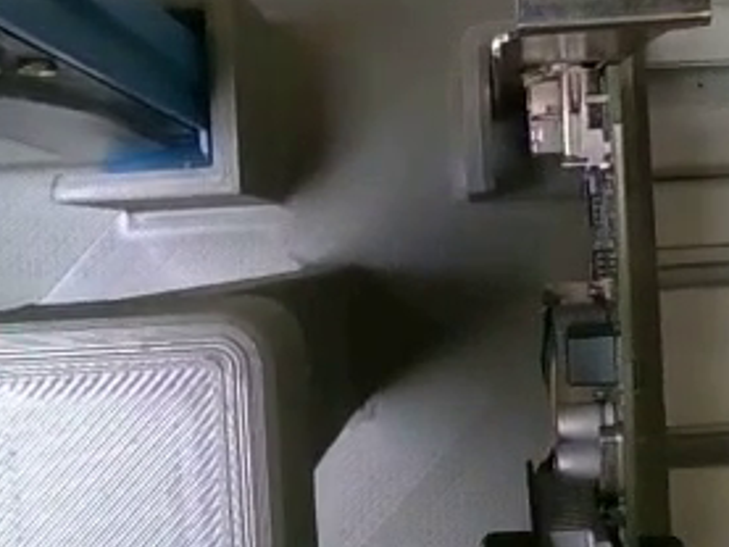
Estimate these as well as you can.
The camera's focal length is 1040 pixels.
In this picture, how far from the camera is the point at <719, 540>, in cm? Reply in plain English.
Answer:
Looking through the camera, the point at <719, 540> is about 22.0 cm away.
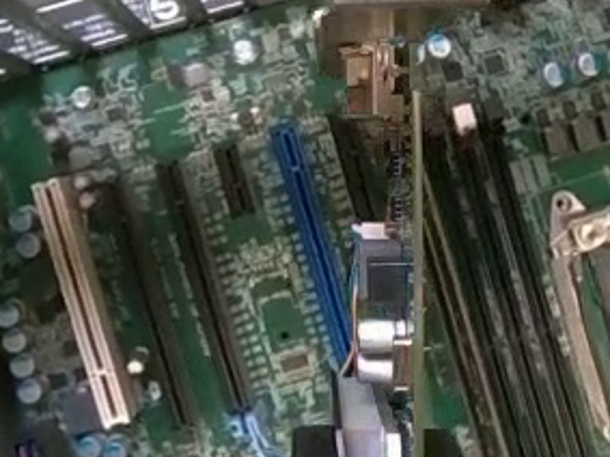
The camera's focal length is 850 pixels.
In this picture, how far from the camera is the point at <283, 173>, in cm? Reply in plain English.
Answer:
Looking through the camera, the point at <283, 173> is about 28.8 cm away.
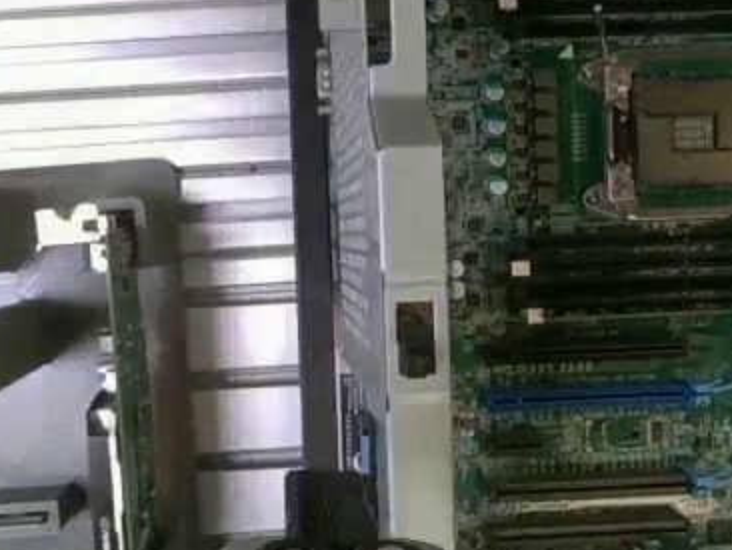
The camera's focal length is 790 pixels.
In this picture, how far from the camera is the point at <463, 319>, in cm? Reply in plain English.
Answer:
Looking through the camera, the point at <463, 319> is about 36.1 cm away.
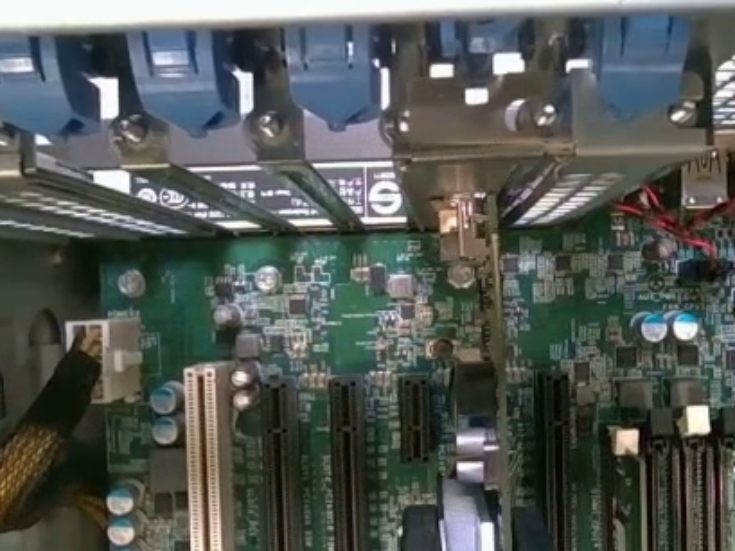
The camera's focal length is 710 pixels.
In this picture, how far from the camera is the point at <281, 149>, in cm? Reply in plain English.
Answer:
Looking through the camera, the point at <281, 149> is about 10.8 cm away.
